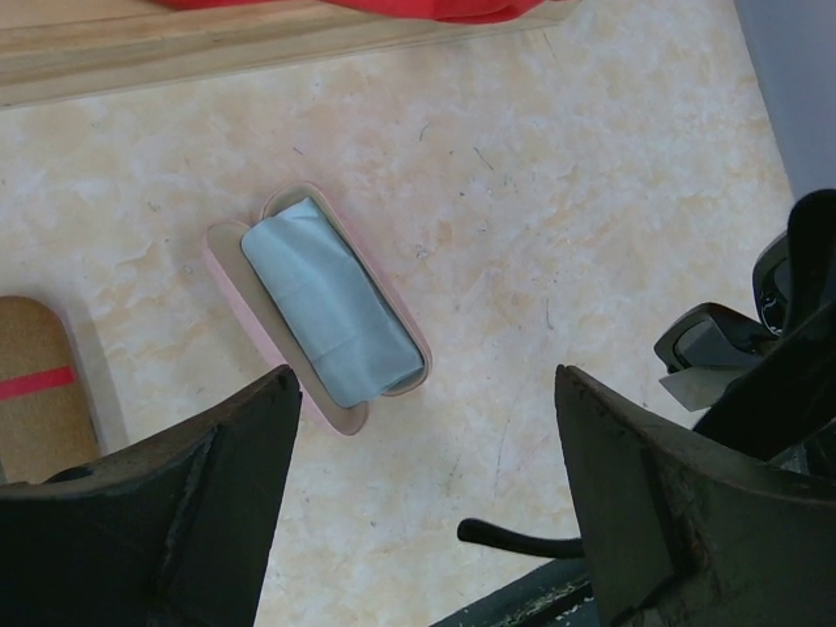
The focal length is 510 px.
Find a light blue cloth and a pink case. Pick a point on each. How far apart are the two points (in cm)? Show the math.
Light blue cloth: pixel (361, 352), depth ≈ 35.6 cm
Pink case: pixel (254, 307), depth ≈ 30.8 cm
Gap in the image plane ≈ 6.6 cm
Depth gap = 35.6 - 30.8 = 4.8 cm
Distance = sqrt(gap in the image plane^2 + depth gap^2) = sqrt(6.6^2 + 4.8^2) = 8.2 cm
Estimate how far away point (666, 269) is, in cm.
48.4
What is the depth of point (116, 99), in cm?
33.3
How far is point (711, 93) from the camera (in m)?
0.53
